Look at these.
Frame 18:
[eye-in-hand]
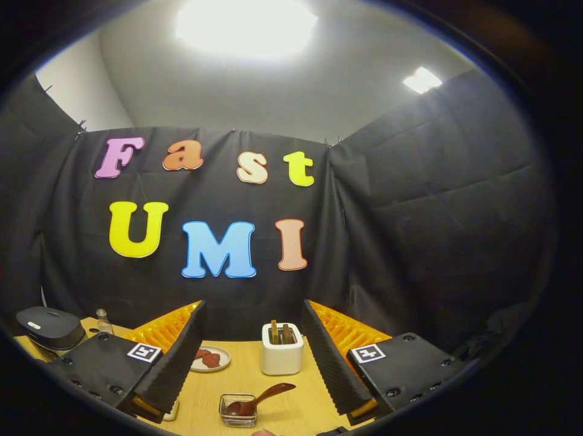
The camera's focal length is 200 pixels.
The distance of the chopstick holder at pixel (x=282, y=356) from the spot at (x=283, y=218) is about 0.857 meters.
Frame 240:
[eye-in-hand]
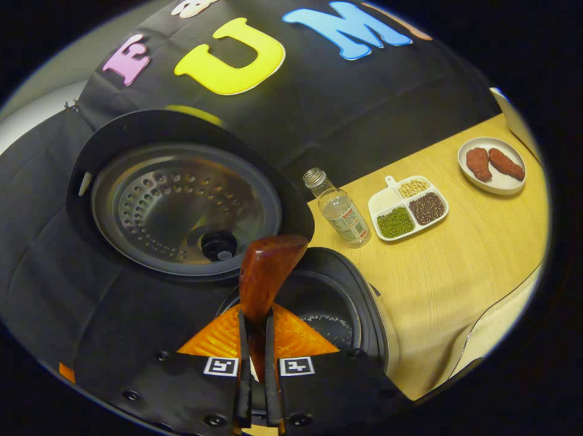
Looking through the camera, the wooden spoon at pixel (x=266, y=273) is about 0.093 meters away.
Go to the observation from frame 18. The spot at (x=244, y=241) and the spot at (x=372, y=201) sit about 0.757 meters from each other.
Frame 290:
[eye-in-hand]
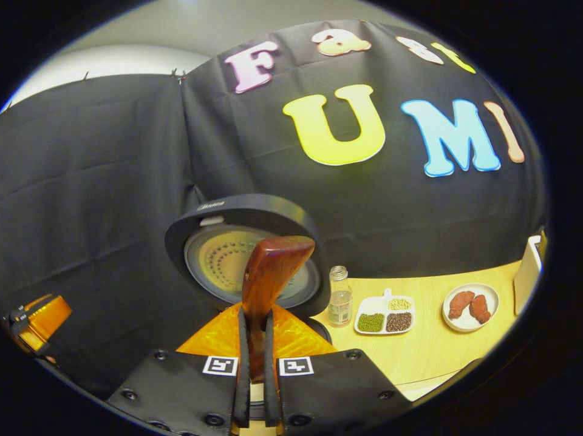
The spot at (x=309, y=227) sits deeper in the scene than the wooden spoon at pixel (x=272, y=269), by 0.102 meters.
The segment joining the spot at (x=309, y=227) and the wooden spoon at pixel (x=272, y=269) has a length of 0.107 meters.
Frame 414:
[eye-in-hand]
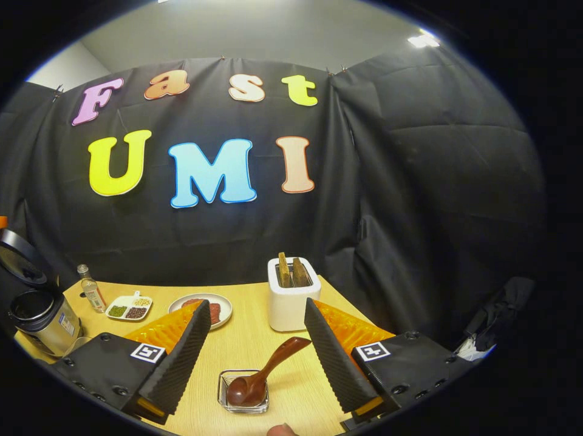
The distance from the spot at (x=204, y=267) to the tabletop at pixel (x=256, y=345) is 0.522 meters.
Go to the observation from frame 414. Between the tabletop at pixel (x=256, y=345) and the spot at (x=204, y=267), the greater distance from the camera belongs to the spot at (x=204, y=267).
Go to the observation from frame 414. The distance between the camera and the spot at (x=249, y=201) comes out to 0.864 meters.
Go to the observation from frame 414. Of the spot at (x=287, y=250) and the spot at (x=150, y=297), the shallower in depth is the spot at (x=150, y=297).
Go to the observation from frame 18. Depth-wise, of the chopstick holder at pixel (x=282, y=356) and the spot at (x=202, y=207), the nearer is the chopstick holder at pixel (x=282, y=356).
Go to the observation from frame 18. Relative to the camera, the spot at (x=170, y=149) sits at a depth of 0.983 meters.
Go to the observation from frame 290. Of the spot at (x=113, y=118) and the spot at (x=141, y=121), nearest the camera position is the spot at (x=113, y=118).
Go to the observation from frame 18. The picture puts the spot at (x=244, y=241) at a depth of 1.000 meters.
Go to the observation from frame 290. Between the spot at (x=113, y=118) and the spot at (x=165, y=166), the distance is 0.428 meters.
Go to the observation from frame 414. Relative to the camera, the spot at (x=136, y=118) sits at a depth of 0.592 meters.
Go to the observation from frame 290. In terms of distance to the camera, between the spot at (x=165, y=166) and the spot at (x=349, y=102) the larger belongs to the spot at (x=165, y=166).
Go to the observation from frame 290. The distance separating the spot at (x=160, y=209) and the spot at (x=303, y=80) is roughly 0.883 meters.
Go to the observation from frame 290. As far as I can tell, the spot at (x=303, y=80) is 0.613 meters from the camera.
